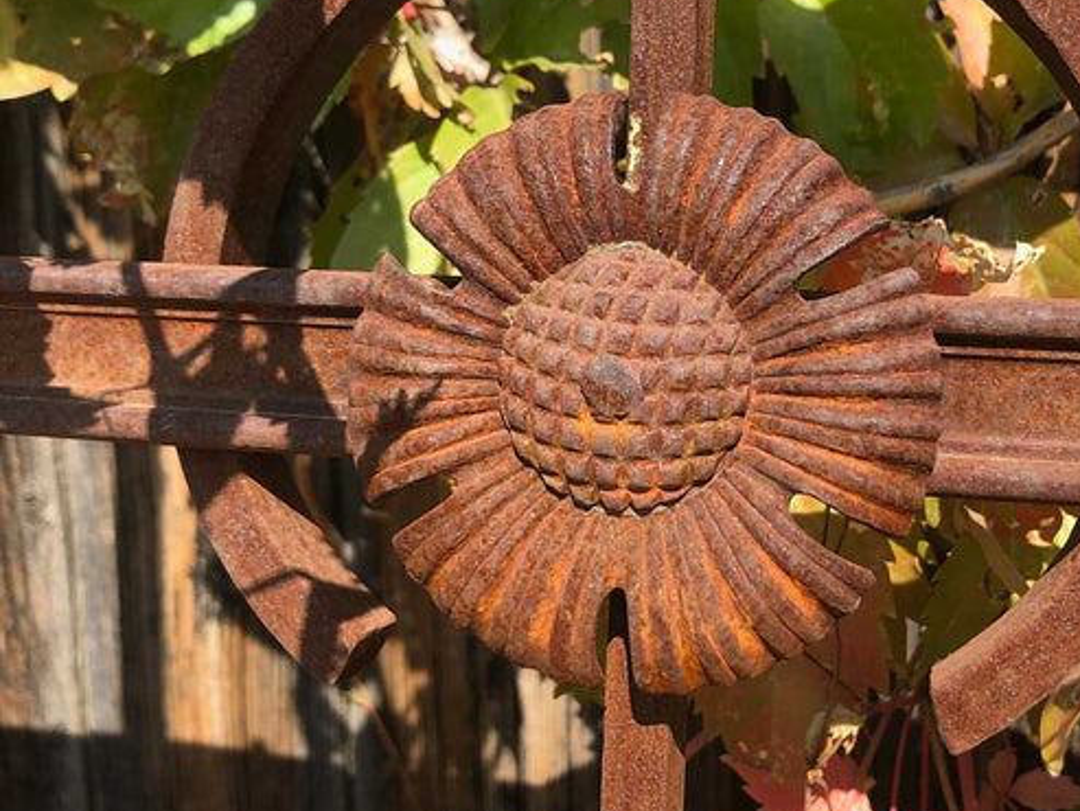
Depth difference? the spot at pixel column 555, row 1 vs. the spot at pixel column 783, row 621. I need it in mm.

131

I'm trying to tell which is farther from the camera, the spot at pixel column 533, row 777 or the rusty iron ornament at column 642, row 393.

spot at pixel column 533, row 777

Next, the distance between the rusty iron ornament at column 642, row 393 and the spot at pixel column 555, row 1. I need it in mm.

162

Distance between the spot at pixel column 71, row 193 and the spot at pixel column 533, row 777 please
I need it in mm.

192

The spot at pixel column 71, row 193 — depth in mm?

524

